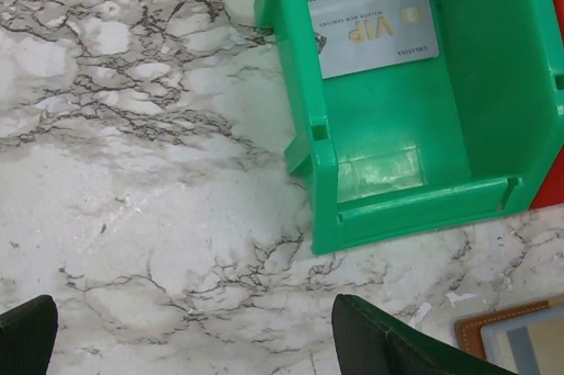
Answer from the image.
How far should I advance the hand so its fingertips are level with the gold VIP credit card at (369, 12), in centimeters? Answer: 20.6 cm.
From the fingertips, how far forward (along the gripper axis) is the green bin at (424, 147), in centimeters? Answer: 14.6 cm.
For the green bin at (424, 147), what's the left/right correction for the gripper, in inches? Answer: Right 5.2 in.
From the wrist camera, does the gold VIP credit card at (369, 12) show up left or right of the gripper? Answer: Right.
